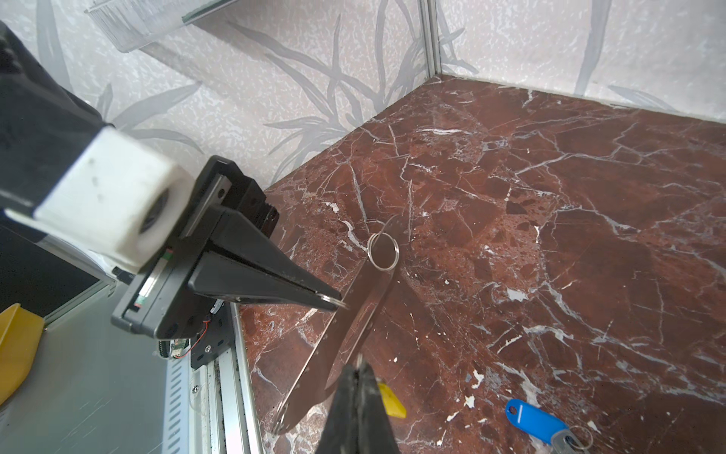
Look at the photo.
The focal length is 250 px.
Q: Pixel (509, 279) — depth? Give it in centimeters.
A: 31.4 cm.
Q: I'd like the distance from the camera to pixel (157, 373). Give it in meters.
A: 0.413 m.
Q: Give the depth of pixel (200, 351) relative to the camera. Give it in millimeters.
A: 402 mm.
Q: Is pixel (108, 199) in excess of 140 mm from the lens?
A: No.
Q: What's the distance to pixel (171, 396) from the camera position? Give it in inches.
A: 14.9 in.
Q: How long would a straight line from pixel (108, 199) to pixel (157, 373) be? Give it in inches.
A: 18.7 in.
